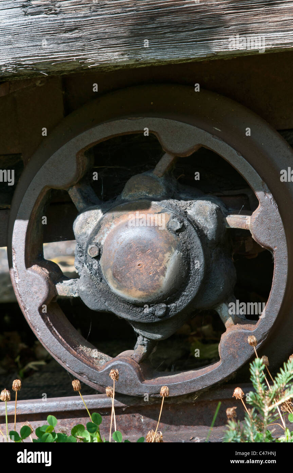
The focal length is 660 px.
Q: How far should the jaws open to grab the metal hub cap at pixel (143, 257)?
[A] 5.2 centimeters
[B] 11.0 centimeters
[C] 2.5 centimeters
A: B
Q: i need the depth for the metal hub cap at pixel (143, 257)
[A] 18.3 centimeters
[B] 78.1 centimeters
[C] 37.8 centimeters
[D] 8.9 centimeters
A: B
